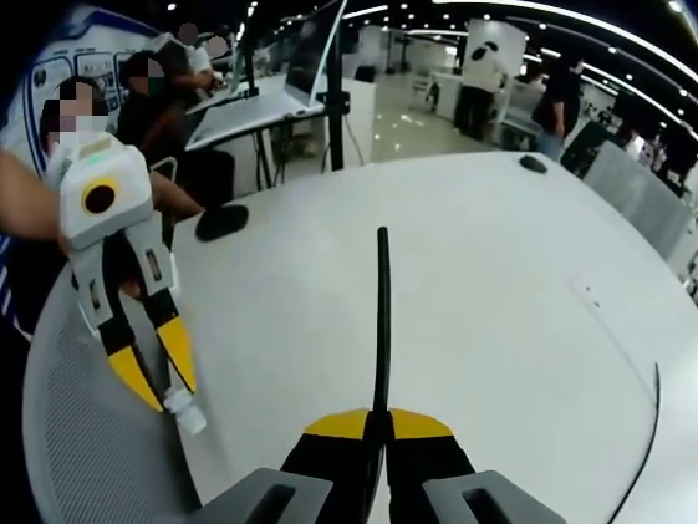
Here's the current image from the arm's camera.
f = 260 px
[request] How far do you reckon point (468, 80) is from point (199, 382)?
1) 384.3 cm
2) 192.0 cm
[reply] 1
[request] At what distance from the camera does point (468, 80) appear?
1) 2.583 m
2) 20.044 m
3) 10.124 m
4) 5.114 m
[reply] 1
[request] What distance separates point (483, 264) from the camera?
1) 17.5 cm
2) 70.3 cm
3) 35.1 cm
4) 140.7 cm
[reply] 3
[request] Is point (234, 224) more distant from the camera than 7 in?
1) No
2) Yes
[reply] 2
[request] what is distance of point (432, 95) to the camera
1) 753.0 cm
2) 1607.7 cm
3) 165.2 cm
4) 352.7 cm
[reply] 4
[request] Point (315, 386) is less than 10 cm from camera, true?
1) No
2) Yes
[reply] 1
